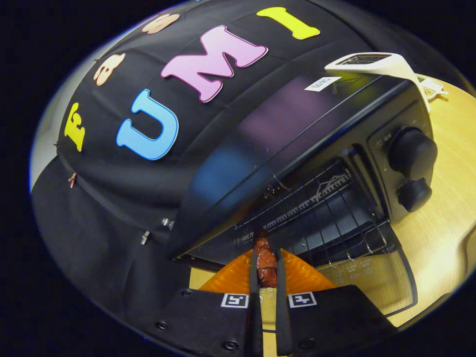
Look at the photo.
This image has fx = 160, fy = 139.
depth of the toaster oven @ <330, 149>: 69 millimeters.
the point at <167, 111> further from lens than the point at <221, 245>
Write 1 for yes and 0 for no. 1
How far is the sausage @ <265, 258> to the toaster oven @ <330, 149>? 102 millimeters.
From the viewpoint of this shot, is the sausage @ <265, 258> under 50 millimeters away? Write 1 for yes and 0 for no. 0
